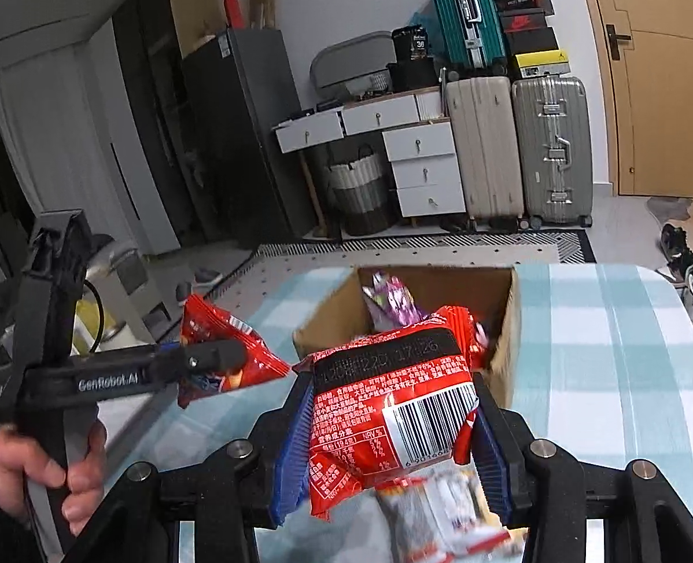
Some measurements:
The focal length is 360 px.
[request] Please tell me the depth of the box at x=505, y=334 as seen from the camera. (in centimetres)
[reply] 29.8
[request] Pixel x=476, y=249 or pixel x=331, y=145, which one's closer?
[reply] pixel x=476, y=249
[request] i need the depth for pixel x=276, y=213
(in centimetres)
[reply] 237.7
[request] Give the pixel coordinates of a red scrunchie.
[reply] no red scrunchie in this image
